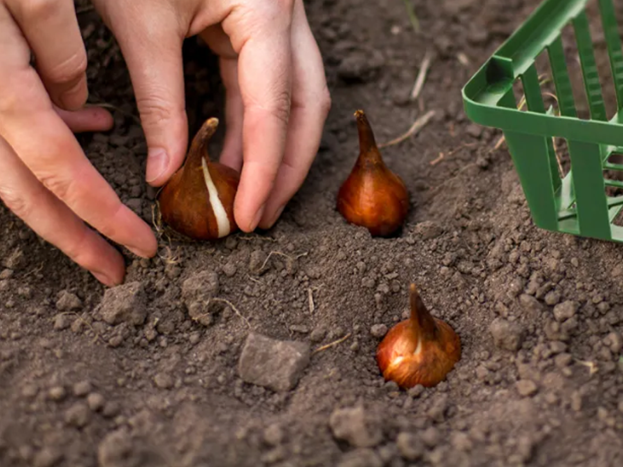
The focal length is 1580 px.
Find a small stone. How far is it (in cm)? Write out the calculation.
Position in the image: (273, 361)
Edges: (239, 361), (307, 363)
Apparent size = sqrt((307 - 239)^2 + (363 - 361)^2) = 68 px
True size ≈ 2.3 cm
Depth = focal length * true size / apparent size = 1580 * 2.3 / 68 = 53.4 cm
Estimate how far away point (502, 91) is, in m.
0.541
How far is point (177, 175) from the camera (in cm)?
57.2
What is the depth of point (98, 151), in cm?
60.7
